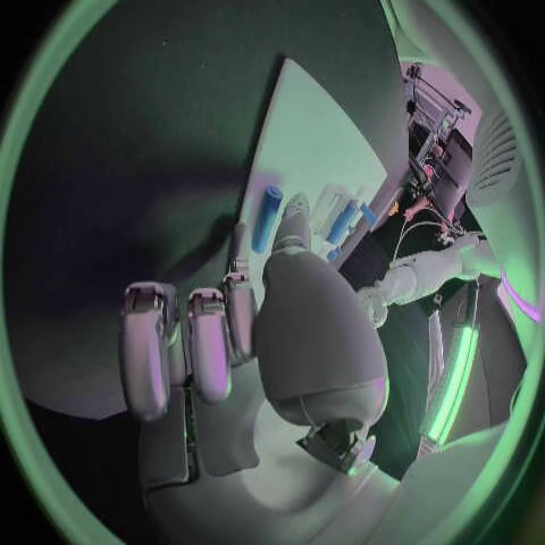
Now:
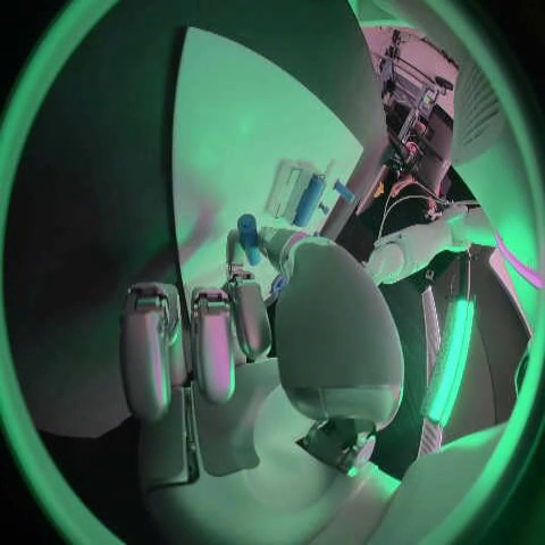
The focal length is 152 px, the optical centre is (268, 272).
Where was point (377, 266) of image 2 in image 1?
[391, 286]
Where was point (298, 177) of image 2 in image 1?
[337, 201]
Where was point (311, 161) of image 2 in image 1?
[347, 186]
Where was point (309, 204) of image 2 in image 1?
[342, 225]
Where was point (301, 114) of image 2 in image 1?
[347, 146]
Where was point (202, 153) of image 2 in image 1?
[273, 172]
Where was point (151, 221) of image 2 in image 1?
[218, 223]
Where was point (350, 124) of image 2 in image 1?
[380, 153]
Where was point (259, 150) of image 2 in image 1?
[313, 175]
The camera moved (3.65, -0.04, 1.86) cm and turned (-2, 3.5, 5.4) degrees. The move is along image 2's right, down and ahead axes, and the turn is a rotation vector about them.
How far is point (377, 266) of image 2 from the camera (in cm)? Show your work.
Same point in image 1: (391, 286)
Lens distortion: too large to triangulate
Depth ≈ 35.8 cm
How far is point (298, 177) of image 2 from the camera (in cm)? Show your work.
Same point in image 1: (337, 201)
Lens distortion: too large to triangulate
Depth ≈ 15.8 cm
